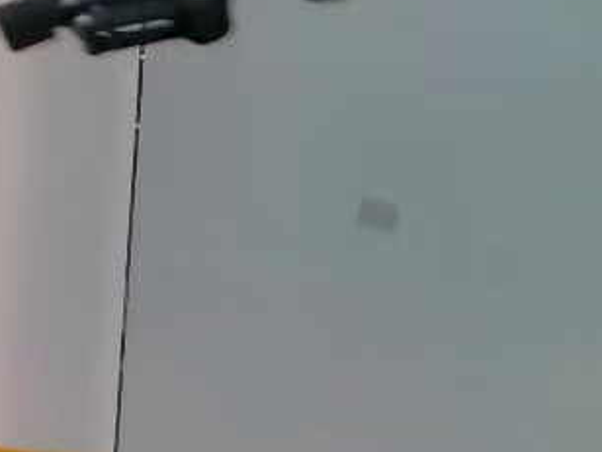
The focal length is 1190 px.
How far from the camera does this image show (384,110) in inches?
33.04

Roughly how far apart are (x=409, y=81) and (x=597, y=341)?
0.716 ft

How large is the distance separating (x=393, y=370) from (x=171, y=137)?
0.239 metres

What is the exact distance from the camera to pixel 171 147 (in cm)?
88.6

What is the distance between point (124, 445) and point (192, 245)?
0.516 ft

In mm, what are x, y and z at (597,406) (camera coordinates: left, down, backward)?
(-195, 119, -795)

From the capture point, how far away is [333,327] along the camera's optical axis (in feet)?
2.772

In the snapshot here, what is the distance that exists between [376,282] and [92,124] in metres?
0.234

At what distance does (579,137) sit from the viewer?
80.2 cm

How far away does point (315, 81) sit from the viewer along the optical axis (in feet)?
2.803

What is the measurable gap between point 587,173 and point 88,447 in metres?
0.403

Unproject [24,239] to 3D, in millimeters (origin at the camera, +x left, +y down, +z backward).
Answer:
(185, 9, -794)

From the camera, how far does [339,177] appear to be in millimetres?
847

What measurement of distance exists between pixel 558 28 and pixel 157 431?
1.334 feet

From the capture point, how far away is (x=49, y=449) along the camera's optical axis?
829 millimetres

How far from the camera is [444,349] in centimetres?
82.2

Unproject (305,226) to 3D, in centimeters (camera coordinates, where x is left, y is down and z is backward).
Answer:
(-0.4, 0.0, -85.3)

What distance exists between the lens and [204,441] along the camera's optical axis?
871 millimetres
